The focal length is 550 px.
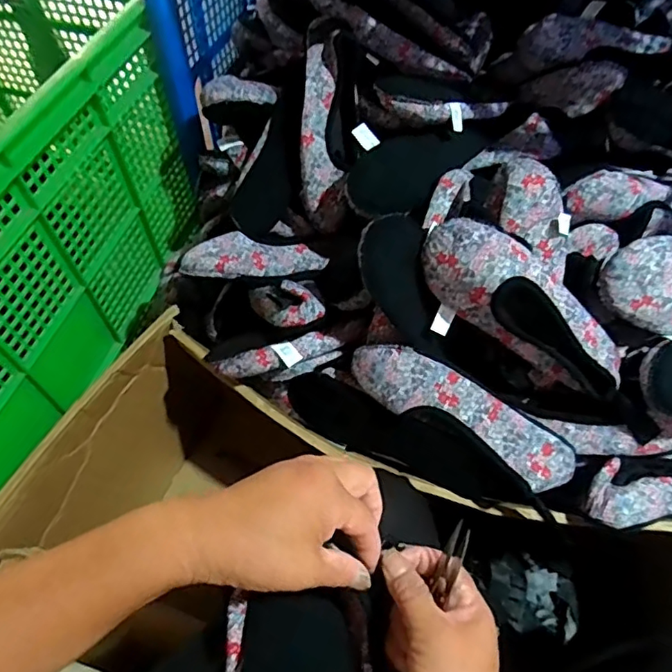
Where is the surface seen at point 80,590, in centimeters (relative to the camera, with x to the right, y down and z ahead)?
(-13.9, 13.8, 29.9)

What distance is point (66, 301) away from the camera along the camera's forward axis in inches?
28.85

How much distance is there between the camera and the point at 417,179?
0.652m

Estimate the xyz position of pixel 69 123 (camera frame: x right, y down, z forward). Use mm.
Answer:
(-318, -253, 660)

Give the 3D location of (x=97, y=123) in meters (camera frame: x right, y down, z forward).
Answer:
(-0.306, -0.272, 0.709)

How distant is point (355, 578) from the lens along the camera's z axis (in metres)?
0.360

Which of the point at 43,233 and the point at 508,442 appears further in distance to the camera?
the point at 43,233

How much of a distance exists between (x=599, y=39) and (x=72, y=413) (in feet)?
2.823

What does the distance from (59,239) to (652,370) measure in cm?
70.2

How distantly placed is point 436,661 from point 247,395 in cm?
40.9

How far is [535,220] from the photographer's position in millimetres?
591

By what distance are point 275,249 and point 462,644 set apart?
0.501 meters

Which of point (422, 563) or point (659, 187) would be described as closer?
point (422, 563)

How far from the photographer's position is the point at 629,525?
1.837ft

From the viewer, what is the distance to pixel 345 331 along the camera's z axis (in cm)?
66.6

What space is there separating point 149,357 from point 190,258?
0.155 m

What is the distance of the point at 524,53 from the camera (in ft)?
2.592

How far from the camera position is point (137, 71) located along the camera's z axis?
0.757 metres

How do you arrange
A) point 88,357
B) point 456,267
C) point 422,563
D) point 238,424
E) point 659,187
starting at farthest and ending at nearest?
point 238,424 > point 88,357 > point 659,187 > point 456,267 > point 422,563

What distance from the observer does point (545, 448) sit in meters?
0.583

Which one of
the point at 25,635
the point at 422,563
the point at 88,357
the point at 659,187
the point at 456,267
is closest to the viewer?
the point at 25,635

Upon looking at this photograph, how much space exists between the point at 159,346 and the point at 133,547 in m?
0.459

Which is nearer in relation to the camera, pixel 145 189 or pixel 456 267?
pixel 456 267
